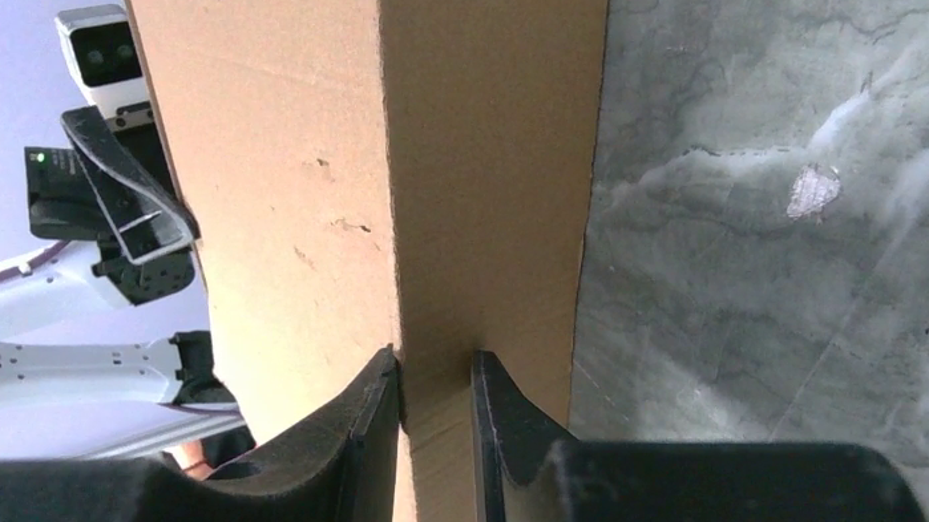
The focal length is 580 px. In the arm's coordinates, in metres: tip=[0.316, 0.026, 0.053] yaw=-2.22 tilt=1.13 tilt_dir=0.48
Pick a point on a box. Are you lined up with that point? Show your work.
Box: at (376, 101)
Spot straight below the gripper: (447, 361)
Offset right in the picture ≈ 0.001 m
Offset up in the picture ≈ 0.067 m
Picture right, in the arm's axes = (cos(yaw), sin(yaw)) = (cos(-2.22), sin(-2.22)) = (-0.605, -0.797)
Picture up, in the arm's axes = (-sin(yaw), cos(yaw)) = (0.797, -0.605)
Move = offset right × picture right + offset up × picture up = 0.001 × (-0.605, -0.797) + 0.067 × (0.797, -0.605) = (0.053, -0.041) m
New position = tip + move = (0.316, 0.026) + (0.053, -0.041) = (0.369, -0.015) m
Distance to move = √(0.053² + (-0.041)²) = 0.067 m
Lined up (within 0.02 m)? 0.067 ≥ 0.02, so no
